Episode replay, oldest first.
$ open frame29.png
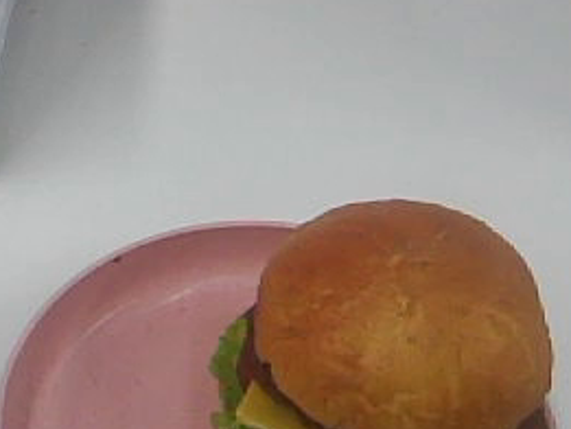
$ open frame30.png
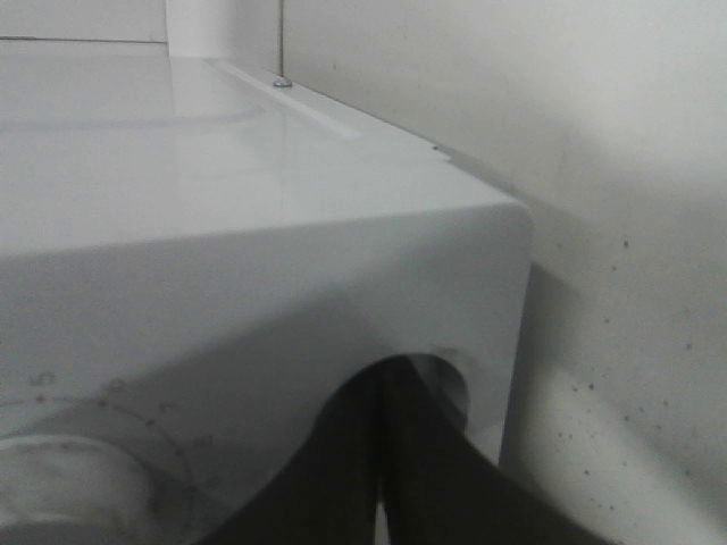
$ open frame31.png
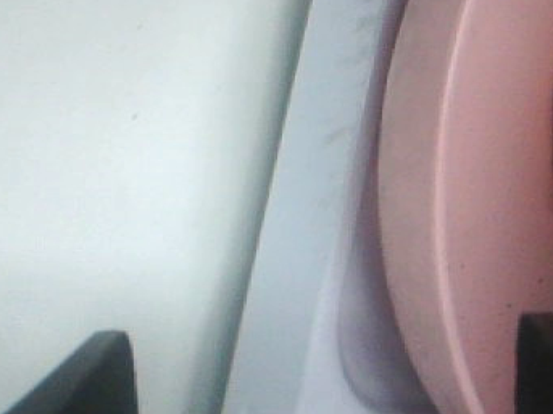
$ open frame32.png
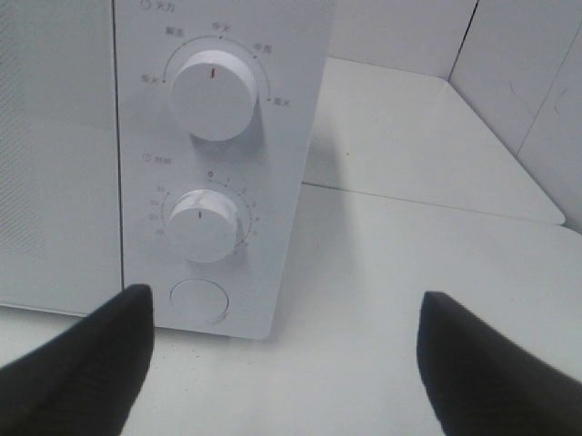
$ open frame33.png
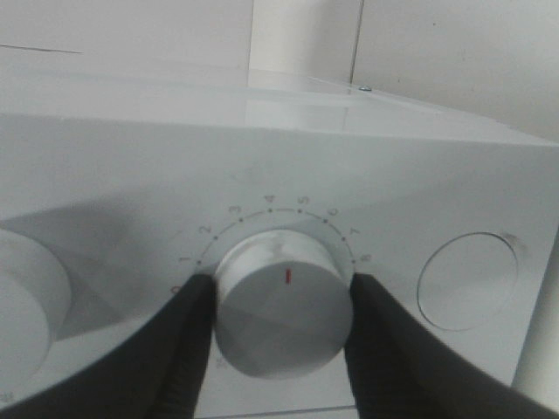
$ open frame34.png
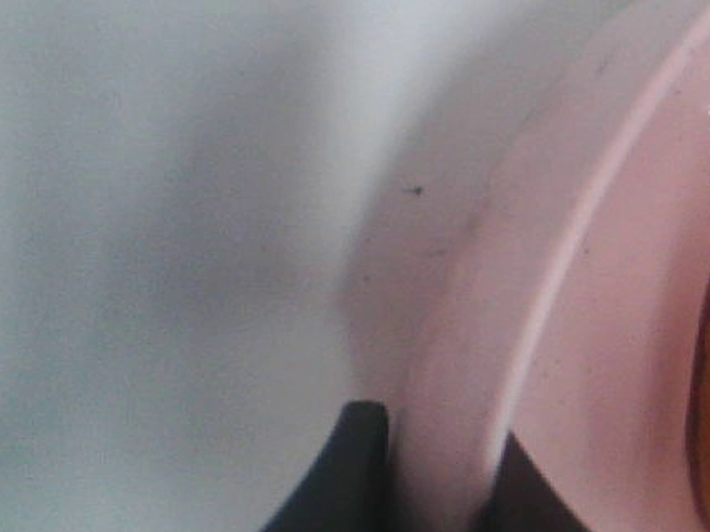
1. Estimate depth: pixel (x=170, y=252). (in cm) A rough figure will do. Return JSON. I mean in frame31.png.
{"value_cm": 22}
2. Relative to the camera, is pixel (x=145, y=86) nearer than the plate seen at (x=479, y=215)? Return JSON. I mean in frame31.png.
{"value": true}
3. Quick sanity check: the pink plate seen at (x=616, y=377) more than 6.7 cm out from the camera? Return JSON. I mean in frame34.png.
{"value": true}
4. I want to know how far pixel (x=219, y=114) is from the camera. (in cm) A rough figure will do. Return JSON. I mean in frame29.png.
{"value_cm": 56}
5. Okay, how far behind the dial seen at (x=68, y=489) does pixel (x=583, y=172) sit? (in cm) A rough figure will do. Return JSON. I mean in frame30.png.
{"value_cm": 4}
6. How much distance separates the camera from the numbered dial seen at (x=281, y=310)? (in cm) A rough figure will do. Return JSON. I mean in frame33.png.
{"value_cm": 11}
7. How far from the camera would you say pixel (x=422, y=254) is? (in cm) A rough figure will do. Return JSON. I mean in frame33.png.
{"value_cm": 13}
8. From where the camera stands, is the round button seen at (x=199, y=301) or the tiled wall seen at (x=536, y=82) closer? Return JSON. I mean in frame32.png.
{"value": "round button"}
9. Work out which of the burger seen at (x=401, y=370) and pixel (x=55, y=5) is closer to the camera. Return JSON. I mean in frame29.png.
{"value": "burger seen at (x=401, y=370)"}
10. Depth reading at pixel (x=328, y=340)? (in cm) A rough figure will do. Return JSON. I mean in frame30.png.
{"value_cm": 10}
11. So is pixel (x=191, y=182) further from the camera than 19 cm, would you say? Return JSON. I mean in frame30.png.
{"value": false}
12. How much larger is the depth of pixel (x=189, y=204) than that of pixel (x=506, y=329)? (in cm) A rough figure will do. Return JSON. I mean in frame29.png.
{"value_cm": 16}
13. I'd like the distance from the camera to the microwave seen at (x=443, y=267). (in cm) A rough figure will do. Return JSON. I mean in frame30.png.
{"value_cm": 10}
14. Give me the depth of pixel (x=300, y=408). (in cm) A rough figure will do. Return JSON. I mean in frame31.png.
{"value_cm": 20}
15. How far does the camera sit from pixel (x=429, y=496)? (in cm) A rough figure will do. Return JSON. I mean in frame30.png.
{"value_cm": 7}
